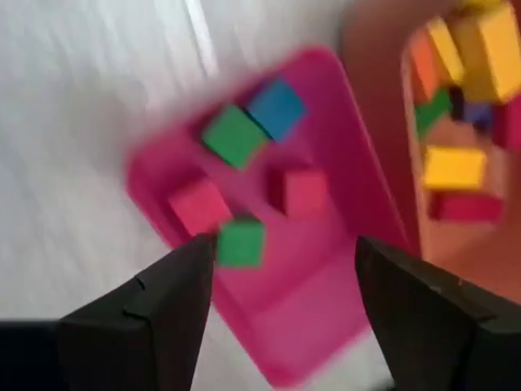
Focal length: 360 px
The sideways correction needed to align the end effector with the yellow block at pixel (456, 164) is 14.8 centimeters to the right.
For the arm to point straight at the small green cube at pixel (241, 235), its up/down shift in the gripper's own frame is 4.7 centimeters down.
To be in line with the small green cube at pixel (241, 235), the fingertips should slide 1.6 centimeters to the left.
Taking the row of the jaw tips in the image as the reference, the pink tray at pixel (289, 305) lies below it.
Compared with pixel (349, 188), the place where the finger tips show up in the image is lower.
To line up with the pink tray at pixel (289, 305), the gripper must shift right.
